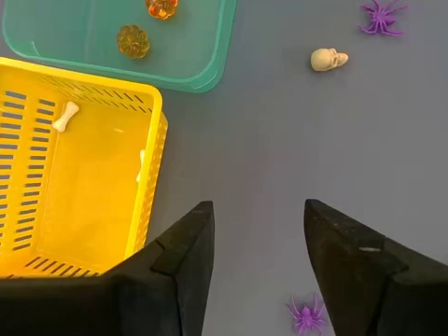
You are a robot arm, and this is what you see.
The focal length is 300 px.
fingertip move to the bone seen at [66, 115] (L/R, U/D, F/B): 5.3 inches to the left, 0.5 inches up, 5.3 inches forward
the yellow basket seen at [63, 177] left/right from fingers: 5.6 inches to the left
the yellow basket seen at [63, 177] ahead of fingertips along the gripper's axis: 5.0 inches
